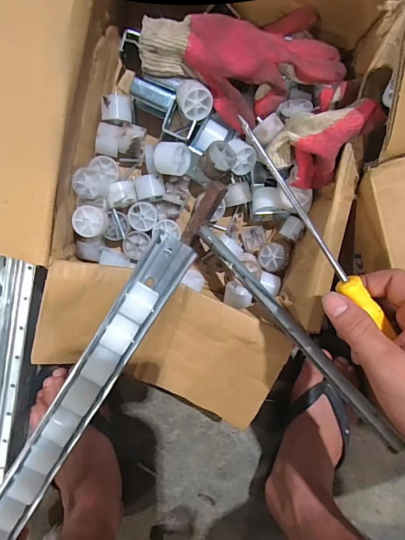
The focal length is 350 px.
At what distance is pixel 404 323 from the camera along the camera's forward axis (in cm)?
24.2

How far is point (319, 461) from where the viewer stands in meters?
0.413

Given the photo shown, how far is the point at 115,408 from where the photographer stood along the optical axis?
1.535ft

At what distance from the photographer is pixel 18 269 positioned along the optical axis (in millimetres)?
397

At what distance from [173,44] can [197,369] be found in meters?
0.344

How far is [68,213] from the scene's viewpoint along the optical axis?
0.375m

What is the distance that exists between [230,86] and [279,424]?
0.425m

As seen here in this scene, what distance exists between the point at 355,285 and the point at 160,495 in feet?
1.385

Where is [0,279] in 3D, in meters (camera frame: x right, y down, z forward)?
(-0.238, 0.011, 0.405)

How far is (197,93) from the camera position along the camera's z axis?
37.0 cm

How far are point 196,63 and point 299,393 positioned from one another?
40.0cm

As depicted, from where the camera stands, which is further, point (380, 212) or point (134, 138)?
point (134, 138)

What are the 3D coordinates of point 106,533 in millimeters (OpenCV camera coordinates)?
(-104, 285, 375)

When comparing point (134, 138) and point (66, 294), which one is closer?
point (66, 294)

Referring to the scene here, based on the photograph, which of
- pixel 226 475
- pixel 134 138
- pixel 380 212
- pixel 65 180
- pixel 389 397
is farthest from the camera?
pixel 226 475

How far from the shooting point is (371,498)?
1.684ft

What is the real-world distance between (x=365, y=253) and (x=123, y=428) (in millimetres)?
380

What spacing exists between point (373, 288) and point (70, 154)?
0.312 m

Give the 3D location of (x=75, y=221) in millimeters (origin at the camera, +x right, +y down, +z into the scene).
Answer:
(-140, -53, 383)

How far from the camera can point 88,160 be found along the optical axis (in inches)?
15.75

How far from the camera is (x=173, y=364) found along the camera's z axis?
396 millimetres

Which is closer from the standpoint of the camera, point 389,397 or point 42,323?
point 389,397

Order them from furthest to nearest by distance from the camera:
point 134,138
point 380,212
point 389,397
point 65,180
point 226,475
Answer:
point 226,475
point 134,138
point 65,180
point 380,212
point 389,397
